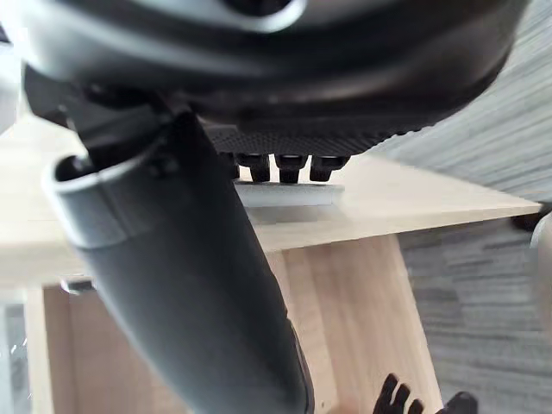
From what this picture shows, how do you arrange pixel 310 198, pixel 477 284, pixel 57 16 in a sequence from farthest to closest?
pixel 477 284
pixel 310 198
pixel 57 16

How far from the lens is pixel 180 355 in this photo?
6.3 centimetres

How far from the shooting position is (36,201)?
0.108 meters

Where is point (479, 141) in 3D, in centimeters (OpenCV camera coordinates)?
(49.9, -17.4, 65.4)

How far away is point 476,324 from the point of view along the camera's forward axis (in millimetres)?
683

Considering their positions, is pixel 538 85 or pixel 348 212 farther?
pixel 538 85

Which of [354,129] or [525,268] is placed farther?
[525,268]

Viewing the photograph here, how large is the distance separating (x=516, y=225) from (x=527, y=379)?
14.49 inches

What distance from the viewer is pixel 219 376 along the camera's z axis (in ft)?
0.223

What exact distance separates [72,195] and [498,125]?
826mm

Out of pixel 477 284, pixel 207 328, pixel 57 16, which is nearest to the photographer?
pixel 57 16

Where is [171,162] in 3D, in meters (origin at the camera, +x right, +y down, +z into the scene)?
(-0.022, -0.010, 0.052)

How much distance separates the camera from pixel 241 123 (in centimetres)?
6.3

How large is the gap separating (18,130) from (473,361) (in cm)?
100.7

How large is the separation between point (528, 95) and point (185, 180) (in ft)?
2.659

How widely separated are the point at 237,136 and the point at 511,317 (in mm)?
838

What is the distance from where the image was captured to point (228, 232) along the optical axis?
62 mm

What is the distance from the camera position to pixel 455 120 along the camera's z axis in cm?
69.5

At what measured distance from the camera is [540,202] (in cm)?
56.5

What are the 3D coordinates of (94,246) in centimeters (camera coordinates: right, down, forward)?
(-3.7, 0.7, 5.1)

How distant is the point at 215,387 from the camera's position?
6.9 cm

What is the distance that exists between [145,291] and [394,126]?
70 millimetres

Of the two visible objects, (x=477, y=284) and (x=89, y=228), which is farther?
(x=477, y=284)
